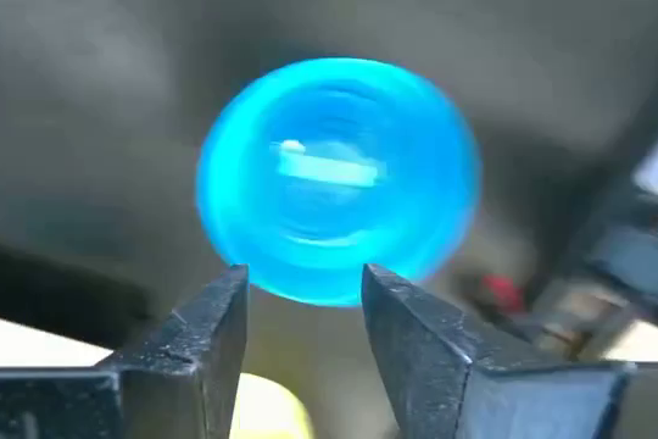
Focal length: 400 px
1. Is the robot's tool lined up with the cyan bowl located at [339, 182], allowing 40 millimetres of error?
yes
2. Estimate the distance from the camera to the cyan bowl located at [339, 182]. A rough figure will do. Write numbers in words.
two hundred seventeen millimetres
